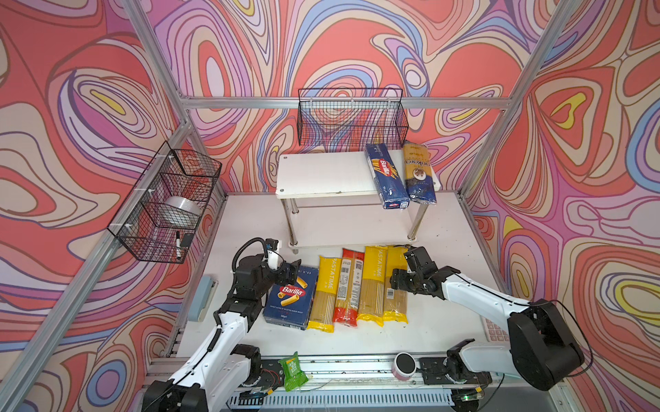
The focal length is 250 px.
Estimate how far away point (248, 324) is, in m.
0.597
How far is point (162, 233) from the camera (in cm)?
76.5
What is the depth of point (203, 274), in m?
0.957
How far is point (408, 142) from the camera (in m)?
0.875
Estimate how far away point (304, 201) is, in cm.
117.0
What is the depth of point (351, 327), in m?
0.816
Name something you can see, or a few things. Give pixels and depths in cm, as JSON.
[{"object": "clear blue spaghetti bag", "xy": [419, 182], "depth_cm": 73.8}, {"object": "blue Barilla spaghetti box", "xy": [391, 188], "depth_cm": 75.0}, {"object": "silver tape roll", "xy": [180, 210], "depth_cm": 70.7}, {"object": "red spaghetti bag", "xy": [346, 308], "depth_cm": 84.0}]
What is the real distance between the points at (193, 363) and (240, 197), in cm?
90.4
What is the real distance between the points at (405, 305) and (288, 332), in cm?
41.1
